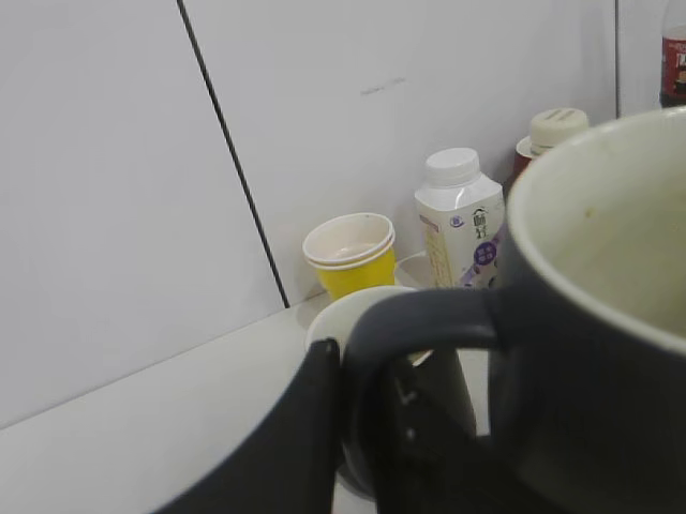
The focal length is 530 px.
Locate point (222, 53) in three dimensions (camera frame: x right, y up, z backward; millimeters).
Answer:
(-90, 138, -394)

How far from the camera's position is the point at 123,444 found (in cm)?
38.0

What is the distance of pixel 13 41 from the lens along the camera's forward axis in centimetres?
34.1

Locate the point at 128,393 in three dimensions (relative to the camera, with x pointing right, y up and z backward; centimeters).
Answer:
(-17.4, -12.6, -43.1)

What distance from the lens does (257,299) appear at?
476mm

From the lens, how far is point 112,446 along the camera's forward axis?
1.250 ft

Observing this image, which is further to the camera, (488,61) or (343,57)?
(488,61)

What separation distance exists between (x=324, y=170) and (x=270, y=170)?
0.048m

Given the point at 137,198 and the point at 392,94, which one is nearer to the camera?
the point at 137,198

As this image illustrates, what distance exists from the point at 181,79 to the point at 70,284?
0.586 feet

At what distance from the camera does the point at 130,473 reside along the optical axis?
1.159 ft

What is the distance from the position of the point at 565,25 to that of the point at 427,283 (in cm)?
28.1

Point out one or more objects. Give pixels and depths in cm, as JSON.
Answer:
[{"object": "white carton", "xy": [458, 220], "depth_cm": 38.9}, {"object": "gray cup", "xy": [600, 320], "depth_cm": 6.6}]

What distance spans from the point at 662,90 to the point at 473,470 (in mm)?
480

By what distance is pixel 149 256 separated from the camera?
0.426 meters

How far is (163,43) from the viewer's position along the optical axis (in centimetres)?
37.6

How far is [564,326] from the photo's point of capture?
71 millimetres

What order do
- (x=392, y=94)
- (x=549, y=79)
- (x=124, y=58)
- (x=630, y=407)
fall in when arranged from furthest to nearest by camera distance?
(x=549, y=79)
(x=392, y=94)
(x=124, y=58)
(x=630, y=407)
